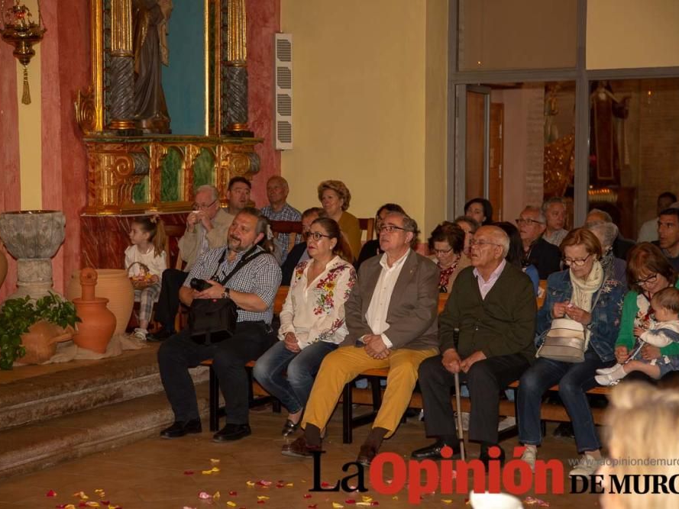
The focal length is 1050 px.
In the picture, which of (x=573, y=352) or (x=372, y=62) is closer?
(x=573, y=352)

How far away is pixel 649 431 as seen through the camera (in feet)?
5.21

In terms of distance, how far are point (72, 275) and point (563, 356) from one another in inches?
141

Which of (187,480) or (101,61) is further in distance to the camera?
(101,61)

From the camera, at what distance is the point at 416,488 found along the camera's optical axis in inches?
201

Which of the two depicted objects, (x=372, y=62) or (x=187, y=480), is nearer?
(x=187, y=480)

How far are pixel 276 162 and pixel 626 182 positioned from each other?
11.4 ft

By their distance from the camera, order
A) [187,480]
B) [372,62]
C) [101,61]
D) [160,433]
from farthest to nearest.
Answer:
[372,62] → [101,61] → [160,433] → [187,480]

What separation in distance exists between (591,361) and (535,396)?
0.38m

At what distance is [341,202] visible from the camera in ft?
26.5

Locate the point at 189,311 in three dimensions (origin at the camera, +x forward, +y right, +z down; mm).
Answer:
(6241, -890, 341)

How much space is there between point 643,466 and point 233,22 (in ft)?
27.1

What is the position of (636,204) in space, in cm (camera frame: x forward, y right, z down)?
(1041, 294, -49)

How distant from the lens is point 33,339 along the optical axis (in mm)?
6599

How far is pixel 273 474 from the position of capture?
5436 millimetres

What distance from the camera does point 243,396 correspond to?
6126 millimetres

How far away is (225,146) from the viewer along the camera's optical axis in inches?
372

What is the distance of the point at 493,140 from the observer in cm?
1050

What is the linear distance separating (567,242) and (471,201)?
2929mm

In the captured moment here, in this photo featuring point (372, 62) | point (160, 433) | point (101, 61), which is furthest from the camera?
point (372, 62)

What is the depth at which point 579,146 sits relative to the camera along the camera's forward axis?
31.4 feet

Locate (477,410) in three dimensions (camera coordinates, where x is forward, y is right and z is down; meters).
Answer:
(5.51, 0.72, 0.82)

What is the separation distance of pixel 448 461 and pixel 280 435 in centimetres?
120
